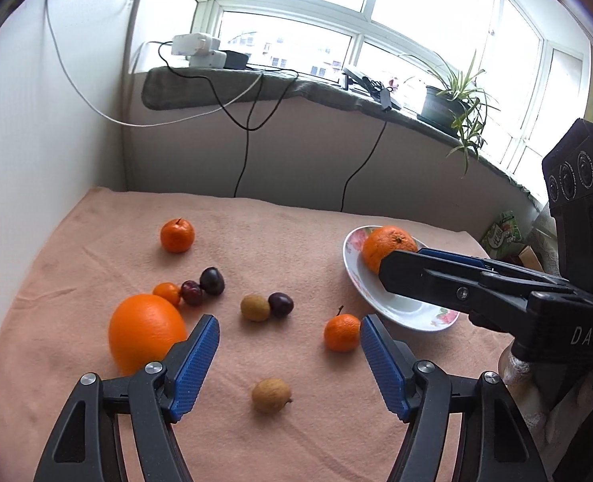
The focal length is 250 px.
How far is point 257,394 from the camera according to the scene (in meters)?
0.149

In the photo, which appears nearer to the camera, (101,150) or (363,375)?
(363,375)

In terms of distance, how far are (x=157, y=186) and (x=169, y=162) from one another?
0.067 metres

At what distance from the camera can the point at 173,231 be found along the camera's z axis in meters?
0.244

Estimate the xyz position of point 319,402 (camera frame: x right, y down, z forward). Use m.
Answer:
(0.020, 0.131, 0.168)

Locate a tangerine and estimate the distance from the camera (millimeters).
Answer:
[342, 333], 200 millimeters

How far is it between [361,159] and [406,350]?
48.8cm

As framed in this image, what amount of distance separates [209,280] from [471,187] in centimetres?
76.6

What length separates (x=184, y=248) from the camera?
25.5cm

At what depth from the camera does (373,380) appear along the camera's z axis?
191 millimetres

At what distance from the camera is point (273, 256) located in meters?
0.292

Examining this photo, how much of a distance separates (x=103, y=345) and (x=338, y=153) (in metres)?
0.503

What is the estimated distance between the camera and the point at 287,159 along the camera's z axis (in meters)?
0.478

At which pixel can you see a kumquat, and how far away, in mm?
(168, 293), 198 mm

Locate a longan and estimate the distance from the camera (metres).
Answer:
(269, 396), 0.148 metres

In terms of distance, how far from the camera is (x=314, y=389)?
177mm

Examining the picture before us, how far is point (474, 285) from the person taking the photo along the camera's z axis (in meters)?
0.071

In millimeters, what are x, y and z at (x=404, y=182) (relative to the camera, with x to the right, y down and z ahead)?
(270, -149, 562)

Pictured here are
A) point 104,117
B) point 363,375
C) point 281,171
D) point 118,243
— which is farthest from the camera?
point 281,171

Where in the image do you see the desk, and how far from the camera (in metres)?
(295, 236), 0.331 metres

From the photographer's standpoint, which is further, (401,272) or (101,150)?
(101,150)
